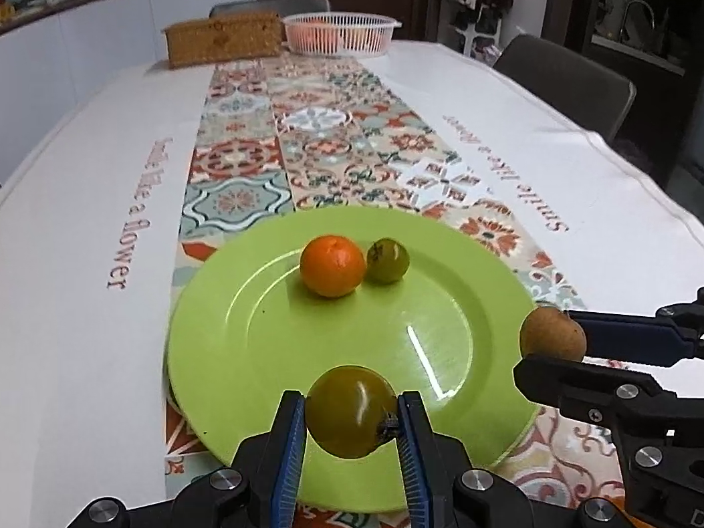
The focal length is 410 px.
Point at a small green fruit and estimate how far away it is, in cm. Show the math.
Pixel: (387, 259)
Opposite edges: (385, 285), (389, 238)
Span in pixels = sqrt((389 - 385)**2 + (285 - 238)**2) = 47 px
Physical span ~ 3.1 cm
Distance = focal length * physical span / span in pixels = 410 * 3.1 / 47 = 27.0 cm
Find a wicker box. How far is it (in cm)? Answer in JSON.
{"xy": [223, 37], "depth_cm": 71.8}
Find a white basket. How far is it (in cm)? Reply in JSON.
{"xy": [340, 32], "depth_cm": 71.7}
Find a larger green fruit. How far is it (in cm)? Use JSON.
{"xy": [352, 411], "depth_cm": 10.8}
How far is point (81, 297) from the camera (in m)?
0.262
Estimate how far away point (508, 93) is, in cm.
65.1
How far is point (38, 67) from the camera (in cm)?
102.8
